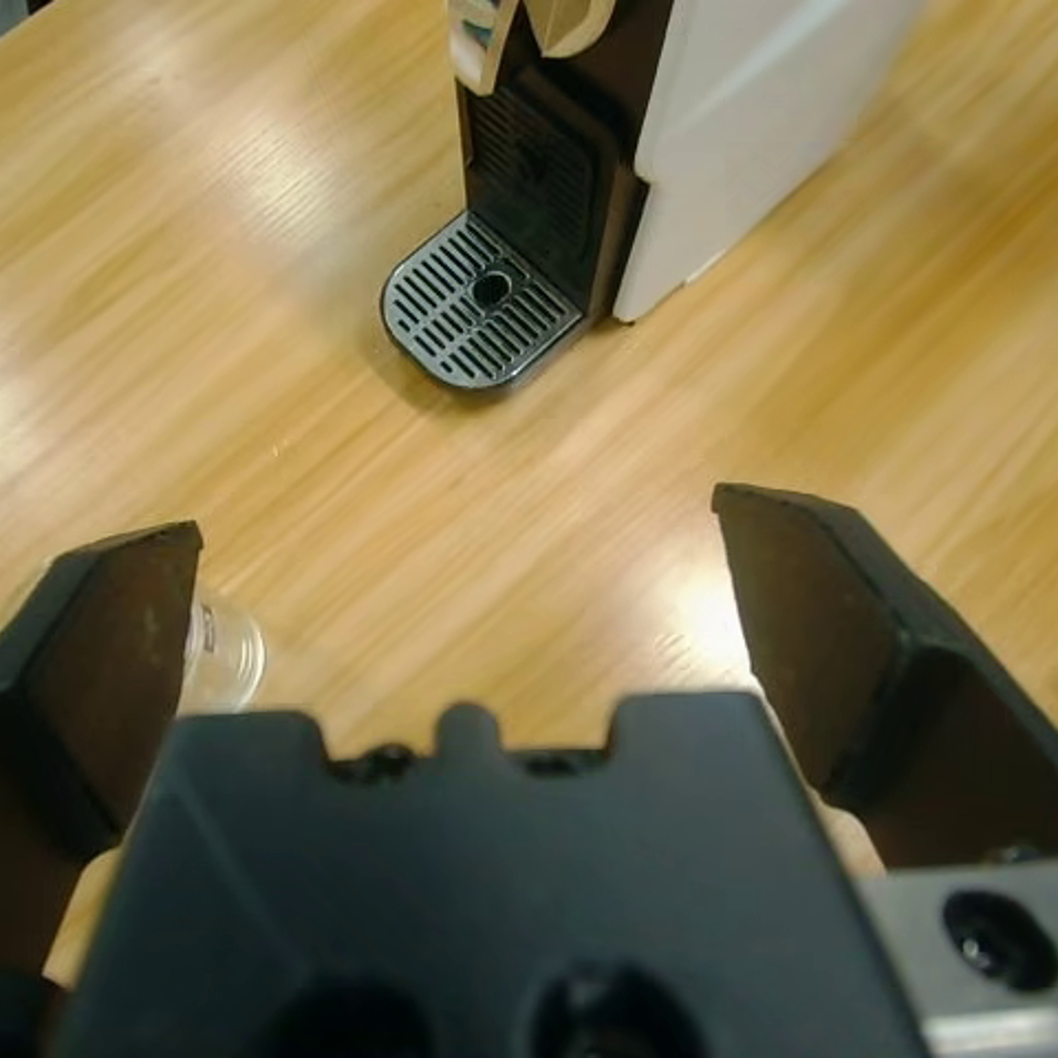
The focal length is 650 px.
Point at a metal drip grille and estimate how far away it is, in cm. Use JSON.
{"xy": [470, 309], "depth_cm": 31.7}
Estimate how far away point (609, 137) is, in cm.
22.0
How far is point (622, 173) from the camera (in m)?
0.23
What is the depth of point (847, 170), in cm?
35.7
